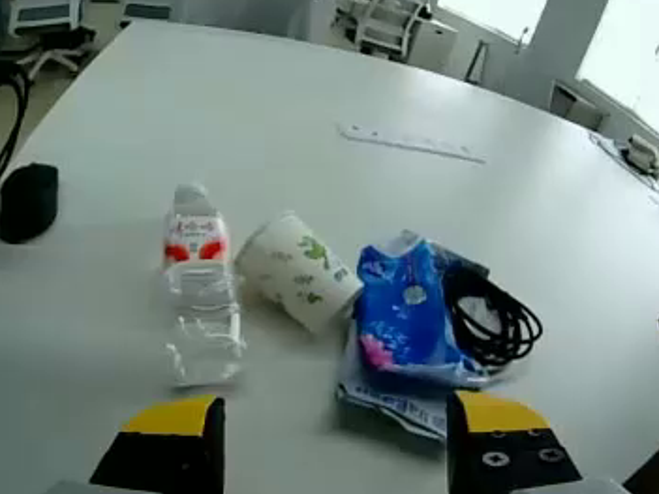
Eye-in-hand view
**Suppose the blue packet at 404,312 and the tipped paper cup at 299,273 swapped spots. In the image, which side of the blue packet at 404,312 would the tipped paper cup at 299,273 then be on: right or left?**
Right.

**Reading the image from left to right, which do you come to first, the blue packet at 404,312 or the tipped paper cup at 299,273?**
The tipped paper cup.

